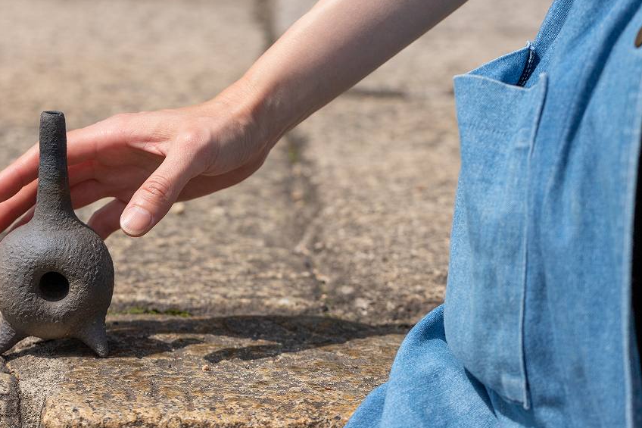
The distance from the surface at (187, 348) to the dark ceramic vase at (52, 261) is 0.129 m.
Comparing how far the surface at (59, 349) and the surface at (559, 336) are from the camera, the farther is the surface at (59, 349).
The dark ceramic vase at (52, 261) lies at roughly 1.127 m from the camera.
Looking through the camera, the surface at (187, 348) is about 1.195 m away.
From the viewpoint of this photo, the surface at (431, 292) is 1.294 m away.
